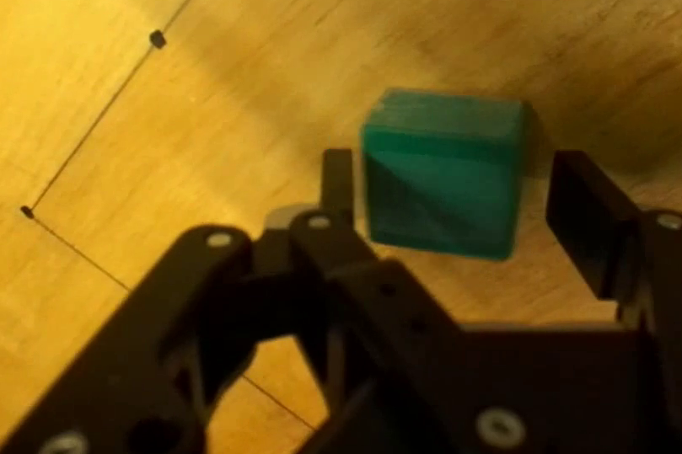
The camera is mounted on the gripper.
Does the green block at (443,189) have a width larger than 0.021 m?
Yes.

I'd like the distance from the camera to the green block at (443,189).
~155 mm.

